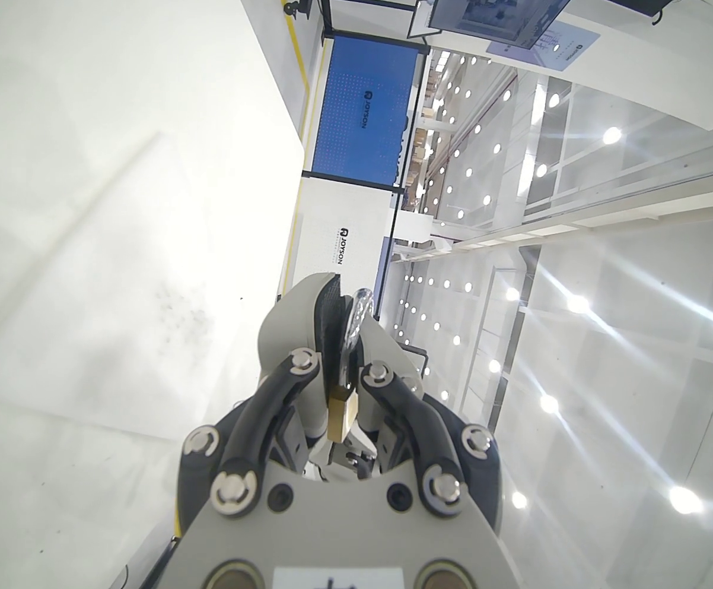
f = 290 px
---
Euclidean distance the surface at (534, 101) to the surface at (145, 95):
6.68 metres
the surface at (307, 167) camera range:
3.03 metres
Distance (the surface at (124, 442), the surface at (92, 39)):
0.30 metres
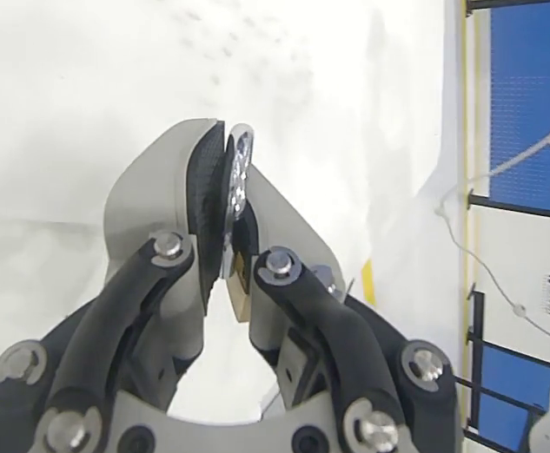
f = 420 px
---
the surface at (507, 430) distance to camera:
4.70 metres
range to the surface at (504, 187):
3.19 metres
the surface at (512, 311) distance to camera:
3.98 metres
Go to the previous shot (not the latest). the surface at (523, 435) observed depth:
5.19 metres
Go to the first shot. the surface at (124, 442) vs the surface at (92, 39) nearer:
the surface at (92, 39)
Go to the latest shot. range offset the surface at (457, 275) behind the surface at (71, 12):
3.56 metres
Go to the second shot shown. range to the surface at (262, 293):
0.08 metres
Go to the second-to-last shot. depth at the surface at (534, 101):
4.96 metres
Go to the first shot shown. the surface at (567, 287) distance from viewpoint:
4.83 metres
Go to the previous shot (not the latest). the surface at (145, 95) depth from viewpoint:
0.18 metres
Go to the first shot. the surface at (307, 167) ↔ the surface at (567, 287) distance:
4.66 metres
